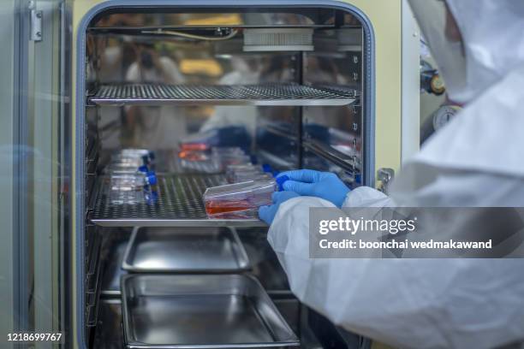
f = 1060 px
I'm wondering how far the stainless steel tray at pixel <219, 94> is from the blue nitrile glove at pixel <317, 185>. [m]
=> 0.34
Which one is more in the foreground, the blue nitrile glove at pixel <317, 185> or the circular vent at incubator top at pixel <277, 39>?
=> blue nitrile glove
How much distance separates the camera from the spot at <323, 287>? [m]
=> 1.55
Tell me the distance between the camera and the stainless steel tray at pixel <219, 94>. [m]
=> 2.01
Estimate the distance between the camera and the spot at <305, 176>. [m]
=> 1.84
